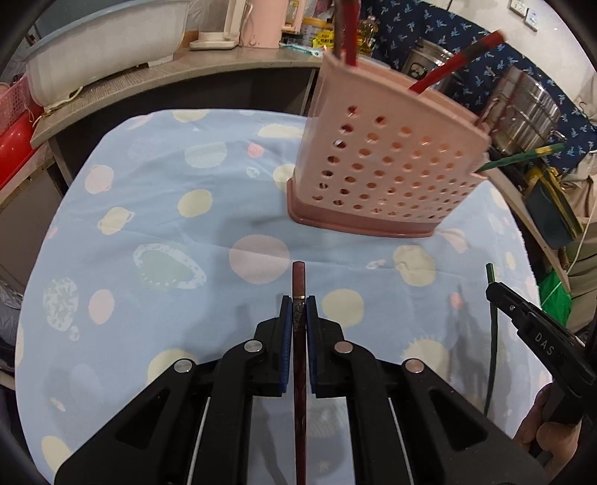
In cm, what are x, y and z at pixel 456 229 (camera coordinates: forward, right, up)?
(26.2, 21.7, 1.7)

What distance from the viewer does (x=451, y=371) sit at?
0.16 metres

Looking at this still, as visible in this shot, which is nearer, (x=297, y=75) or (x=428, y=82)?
(x=428, y=82)

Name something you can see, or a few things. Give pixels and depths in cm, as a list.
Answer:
- dark brown chopstick (298,284): 12.9 cm

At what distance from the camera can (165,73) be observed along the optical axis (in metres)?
0.29

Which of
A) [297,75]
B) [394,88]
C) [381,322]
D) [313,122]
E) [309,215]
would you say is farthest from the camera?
[297,75]

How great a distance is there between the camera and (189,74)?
0.32 m

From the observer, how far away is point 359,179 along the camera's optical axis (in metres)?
0.17

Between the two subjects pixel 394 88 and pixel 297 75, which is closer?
pixel 394 88

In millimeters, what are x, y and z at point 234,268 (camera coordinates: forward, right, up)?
(176, -51, -20)

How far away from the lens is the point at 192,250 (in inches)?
6.91

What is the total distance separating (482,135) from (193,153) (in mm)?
283

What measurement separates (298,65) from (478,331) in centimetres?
68.5

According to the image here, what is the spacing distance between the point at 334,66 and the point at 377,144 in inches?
2.41

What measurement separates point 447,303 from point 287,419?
0.619 ft

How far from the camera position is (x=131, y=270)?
0.15m

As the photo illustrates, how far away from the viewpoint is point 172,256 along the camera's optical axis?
169mm

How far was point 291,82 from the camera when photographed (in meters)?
0.66
